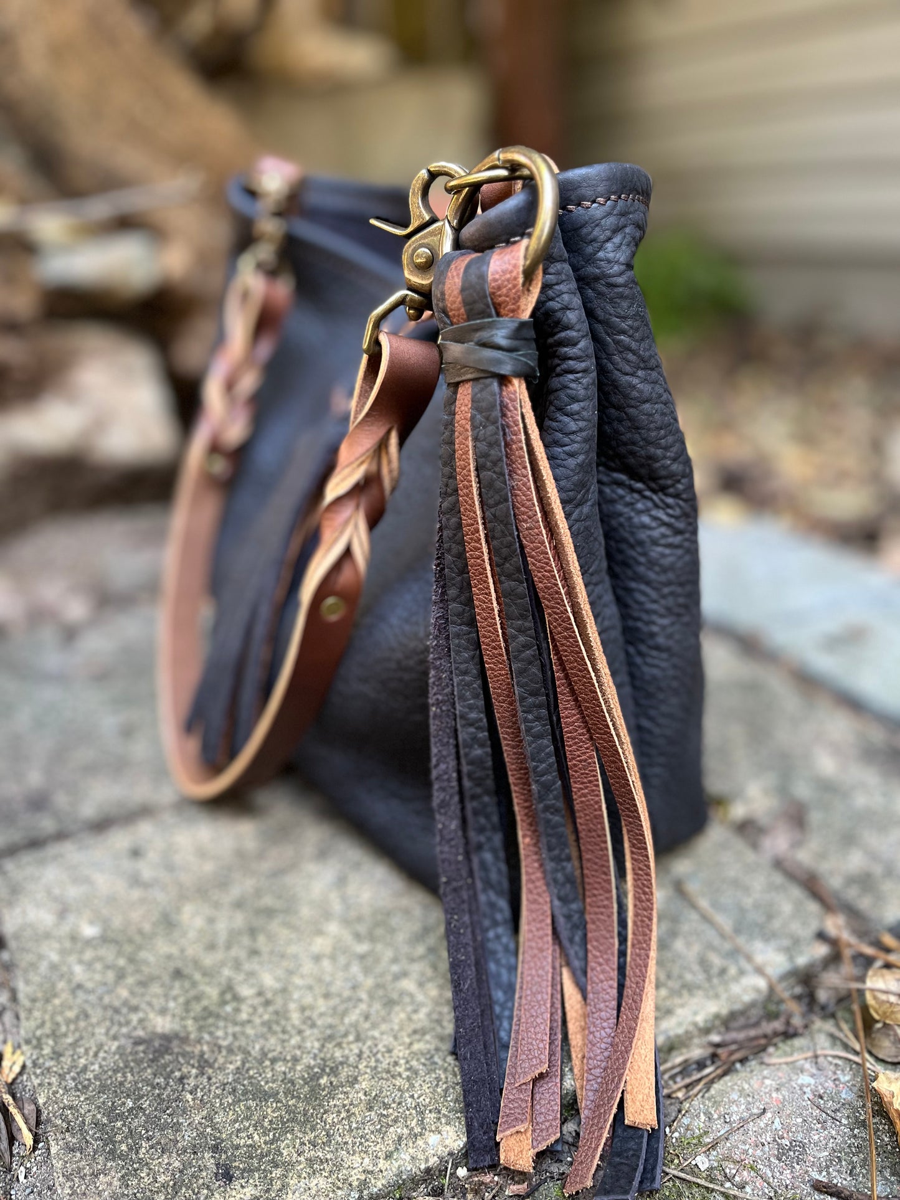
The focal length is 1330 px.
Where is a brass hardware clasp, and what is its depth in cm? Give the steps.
Pixel: (456, 216)
Opposite edges: (362, 339), (545, 156)
Span in the image = sqrt((545 - 362)^2 + (339 - 156)^2) = 259 px
True span ≈ 6.9 cm
Distance from the camera = focal length * true span / span in the image = 1330 * 6.9 / 259 = 35.4 cm
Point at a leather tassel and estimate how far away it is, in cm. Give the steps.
Pixel: (550, 746)
Opposite edges: (478, 257), (615, 1193)
Span in the image = sqrt((615 - 478)^2 + (1193 - 257)^2) = 946 px
True span ≈ 25.2 cm
Distance from the camera = focal length * true span / span in the image = 1330 * 25.2 / 946 = 35.4 cm
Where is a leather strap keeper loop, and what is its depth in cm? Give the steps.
Pixel: (489, 349)
Opposite edges: (441, 353), (537, 345)
Span in the image = sqrt((537 - 441)^2 + (353 - 345)^2) = 96 px
True span ≈ 2.5 cm
Distance from the camera = focal length * true span / span in the image = 1330 * 2.5 / 96 = 34.6 cm
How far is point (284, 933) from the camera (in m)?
0.417
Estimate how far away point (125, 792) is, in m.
0.492
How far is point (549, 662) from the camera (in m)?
0.362
